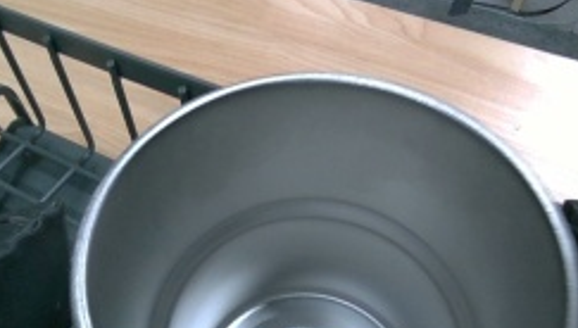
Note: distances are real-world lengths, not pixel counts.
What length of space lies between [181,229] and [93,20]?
0.299 m

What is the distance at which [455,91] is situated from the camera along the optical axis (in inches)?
11.81

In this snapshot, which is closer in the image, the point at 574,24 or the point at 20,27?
the point at 20,27

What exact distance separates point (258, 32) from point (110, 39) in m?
0.096

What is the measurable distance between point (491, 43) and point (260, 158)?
275 mm

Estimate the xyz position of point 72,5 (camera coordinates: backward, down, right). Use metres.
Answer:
(-0.358, -0.110, -0.151)

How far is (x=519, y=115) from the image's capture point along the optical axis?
287 mm

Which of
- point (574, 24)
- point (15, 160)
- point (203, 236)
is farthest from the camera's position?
point (574, 24)

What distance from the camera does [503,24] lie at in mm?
1447

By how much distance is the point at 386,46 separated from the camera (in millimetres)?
326

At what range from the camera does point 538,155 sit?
0.880 ft

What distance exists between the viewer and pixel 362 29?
338 millimetres

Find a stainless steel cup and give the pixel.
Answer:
(322, 284)

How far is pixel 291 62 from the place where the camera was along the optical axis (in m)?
0.317

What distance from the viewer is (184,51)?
1.068 ft

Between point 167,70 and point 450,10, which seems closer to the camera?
point 167,70

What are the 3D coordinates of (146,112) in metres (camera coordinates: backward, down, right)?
(-0.290, -0.029, -0.081)

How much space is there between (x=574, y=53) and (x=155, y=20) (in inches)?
51.87
